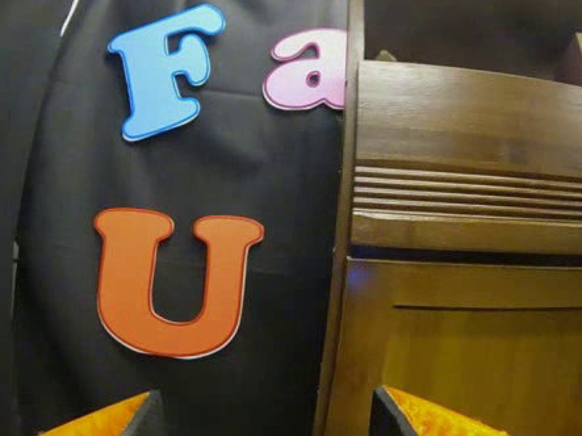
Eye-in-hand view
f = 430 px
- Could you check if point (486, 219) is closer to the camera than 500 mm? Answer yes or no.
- Yes
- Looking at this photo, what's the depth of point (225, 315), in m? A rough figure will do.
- 0.69 m
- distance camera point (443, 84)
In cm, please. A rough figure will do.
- 26 cm
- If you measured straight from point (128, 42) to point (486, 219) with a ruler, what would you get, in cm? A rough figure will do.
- 80 cm
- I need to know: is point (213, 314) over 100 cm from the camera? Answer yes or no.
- No
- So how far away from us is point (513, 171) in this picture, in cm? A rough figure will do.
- 24 cm
